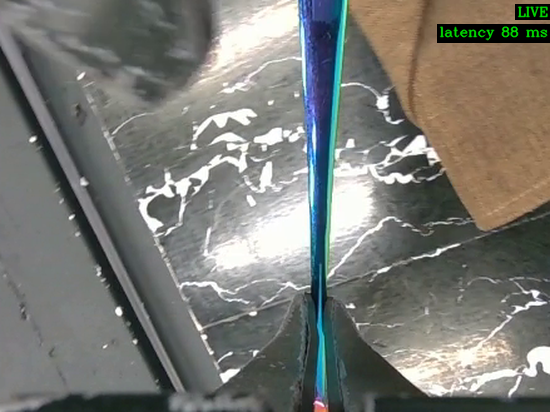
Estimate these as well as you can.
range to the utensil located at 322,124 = 4.7 in
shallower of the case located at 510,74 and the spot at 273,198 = The case located at 510,74
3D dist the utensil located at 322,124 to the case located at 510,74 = 4.9 in
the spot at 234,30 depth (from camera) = 10.1 in
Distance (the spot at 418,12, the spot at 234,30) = 3.8 in
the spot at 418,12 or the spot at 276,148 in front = The spot at 418,12
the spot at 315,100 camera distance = 4.6 in
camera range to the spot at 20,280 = 12.6 in
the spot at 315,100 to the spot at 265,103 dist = 5.7 in
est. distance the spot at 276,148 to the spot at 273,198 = 1.0 in
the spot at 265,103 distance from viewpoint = 10.2 in
